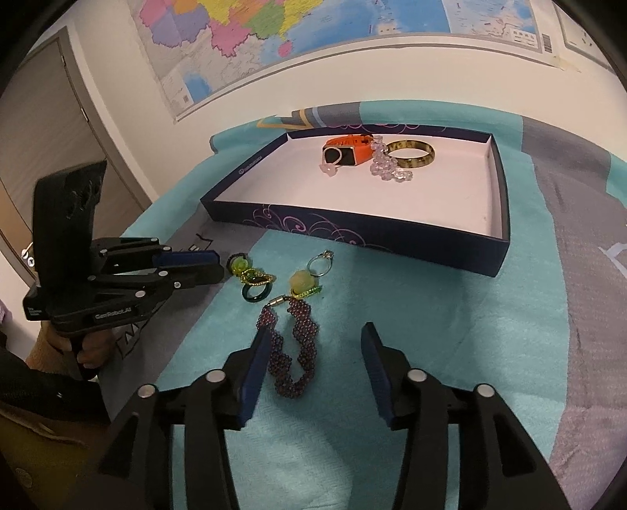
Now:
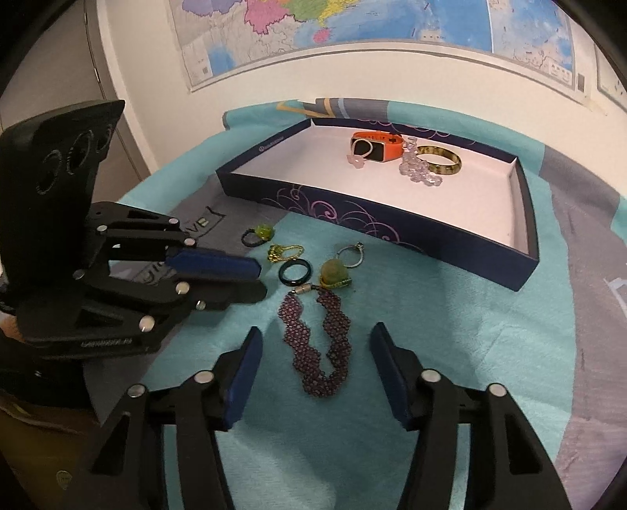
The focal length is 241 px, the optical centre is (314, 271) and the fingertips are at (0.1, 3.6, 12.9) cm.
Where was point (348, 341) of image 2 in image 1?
[314, 346]
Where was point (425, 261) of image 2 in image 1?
[392, 260]
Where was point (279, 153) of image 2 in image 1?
[256, 174]
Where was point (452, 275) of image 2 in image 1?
[420, 270]
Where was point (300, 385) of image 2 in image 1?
[274, 388]
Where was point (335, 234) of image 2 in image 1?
[306, 245]
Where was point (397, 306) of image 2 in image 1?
[362, 307]
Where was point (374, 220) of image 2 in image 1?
[338, 227]
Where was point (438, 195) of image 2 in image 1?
[408, 190]
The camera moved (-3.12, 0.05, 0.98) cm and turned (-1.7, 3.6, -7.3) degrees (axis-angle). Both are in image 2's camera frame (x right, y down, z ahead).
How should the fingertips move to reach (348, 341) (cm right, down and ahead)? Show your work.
In image 1: (314, 346)
Lens distortion: small
Without the rotation = (314, 346) rotated by (1.7, -3.6, 7.3) degrees = (290, 337)
Disparity in x = 290 - 348 = -58 px
Pixels from centre = 290 - 314 = -24 px
Depth = (focal length · move right - pixels from centre · move ahead) / disparity = (241 · (-3.12) - (-24) · 0.98) / (-58) = (-751.92 - (-23.52)) / (-58) = -728.4 / (-58) = 12.6 cm
Right of the camera = (x - centre x) · depth / focal length = (348 - 314) · 12.6 / 241 = 1.8 cm
Down from the camera = (y - centre y) · depth / focal length = (341 - 271) · 12.6 / 241 = 3.7 cm
From the fingertips = (right, down, depth) - fingertips = (1.8, 3.7, 12.6) - (0.1, 3.6, 12.9) = (1.7, 0.1, -0.3) cm
Would the fingertips close on that exact spot? yes
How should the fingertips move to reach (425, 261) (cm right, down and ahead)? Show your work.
In image 1: (392, 260)
Lens distortion: too large to triangulate
Depth by eye ≈ 14.8 cm
Right of the camera ≈ 7.4 cm
Down from the camera ≈ -0.7 cm
From the fingertips = (right, down, depth) - fingertips = (7.4, -0.7, 14.8) - (0.1, 3.6, 12.9) = (7.3, -4.3, 1.9) cm
Would the fingertips close on that exact spot? no
